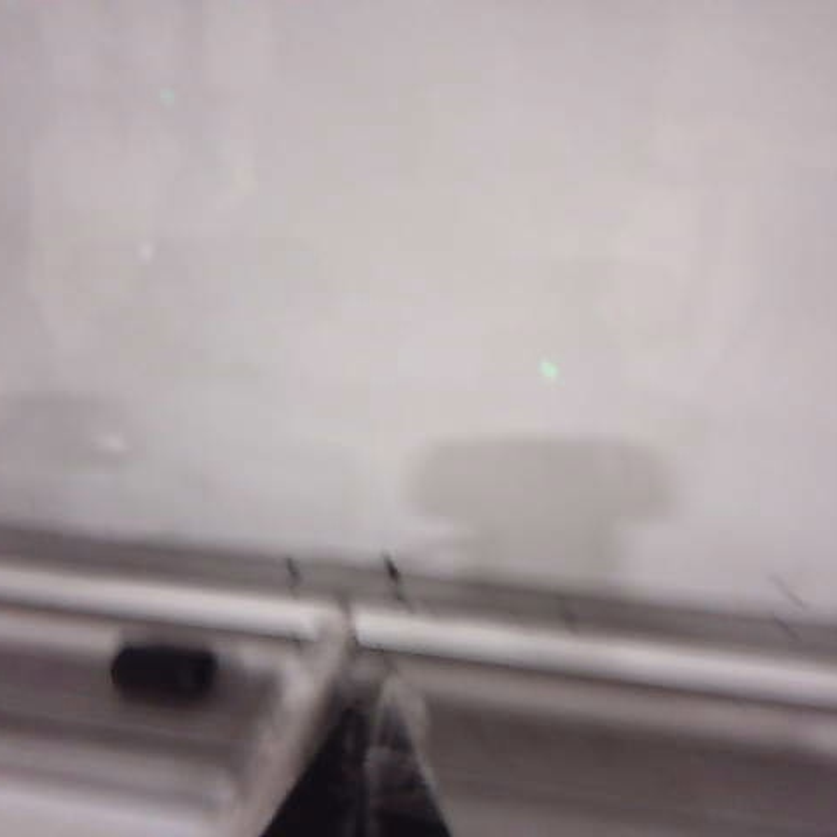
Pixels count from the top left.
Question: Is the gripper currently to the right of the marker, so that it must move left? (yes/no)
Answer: Yes.

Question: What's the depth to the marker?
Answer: 11.2 in.

